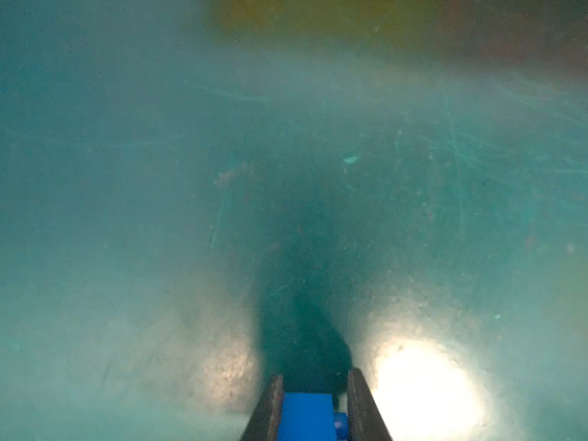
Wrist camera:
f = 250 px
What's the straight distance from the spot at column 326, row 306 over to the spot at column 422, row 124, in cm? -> Approx. 7 cm
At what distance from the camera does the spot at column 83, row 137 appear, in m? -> Approx. 0.10 m
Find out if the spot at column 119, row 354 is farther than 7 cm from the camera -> Yes
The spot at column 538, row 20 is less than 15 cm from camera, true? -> Yes
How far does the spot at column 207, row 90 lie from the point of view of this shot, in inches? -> Approx. 4 in
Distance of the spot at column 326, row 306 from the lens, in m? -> Approx. 0.09 m
